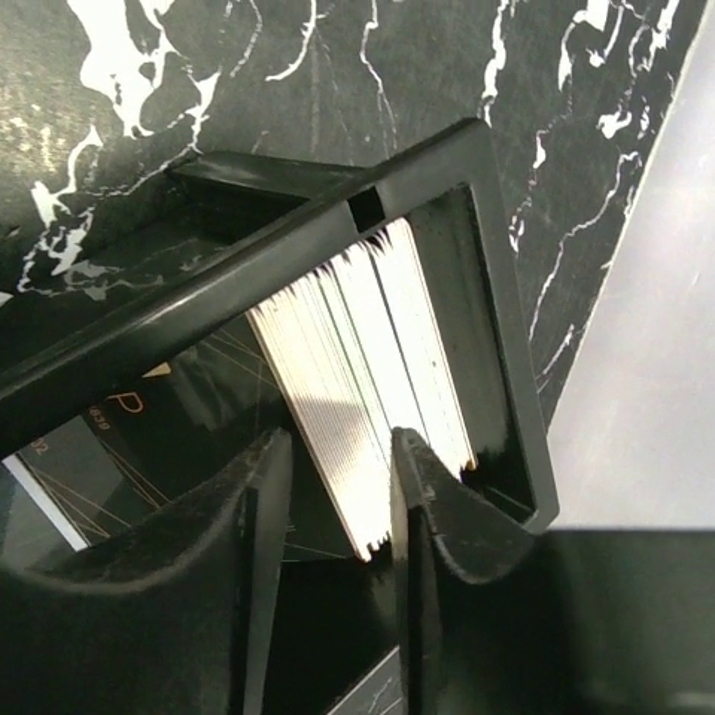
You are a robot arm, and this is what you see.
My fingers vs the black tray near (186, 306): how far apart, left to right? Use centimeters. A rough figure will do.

Something like 2 cm left.

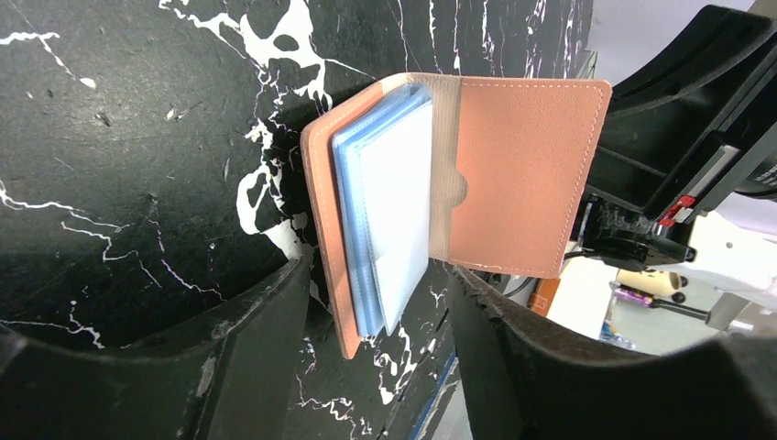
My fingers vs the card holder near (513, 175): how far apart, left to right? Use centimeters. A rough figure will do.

Something like 6 cm right.

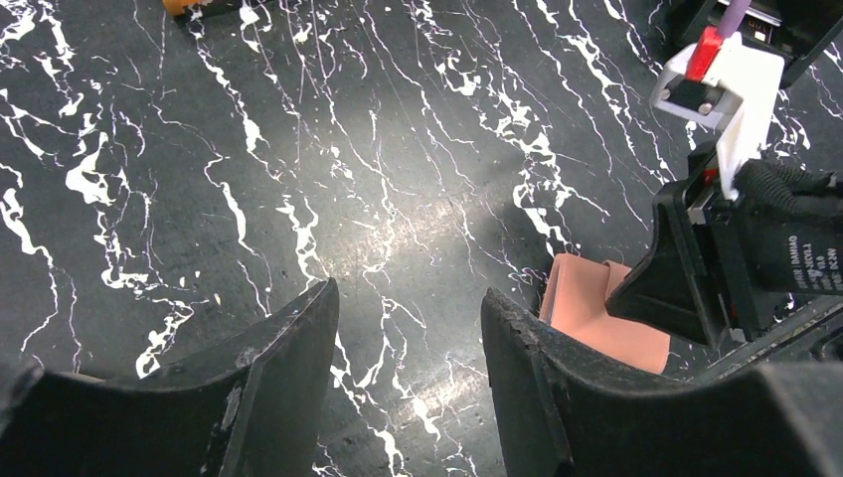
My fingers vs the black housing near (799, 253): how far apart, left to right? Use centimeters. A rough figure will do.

Something like 18 cm right.

